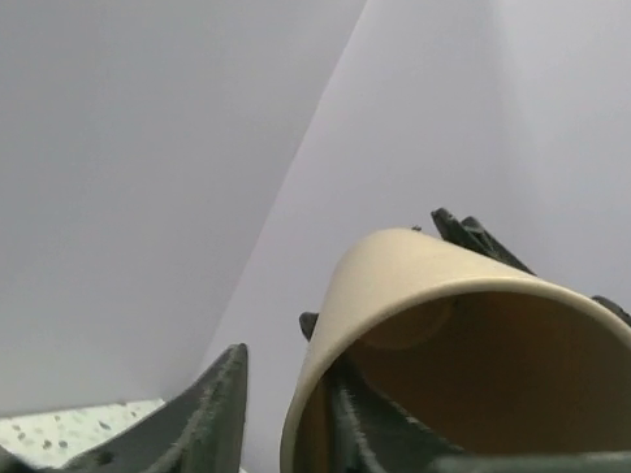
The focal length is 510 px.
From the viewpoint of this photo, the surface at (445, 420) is 0.18 meters away.
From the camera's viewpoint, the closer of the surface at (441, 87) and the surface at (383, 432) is the surface at (383, 432).
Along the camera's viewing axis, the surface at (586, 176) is 0.70 meters out.
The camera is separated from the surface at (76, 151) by 0.63 meters.
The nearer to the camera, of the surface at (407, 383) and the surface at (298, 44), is the surface at (407, 383).
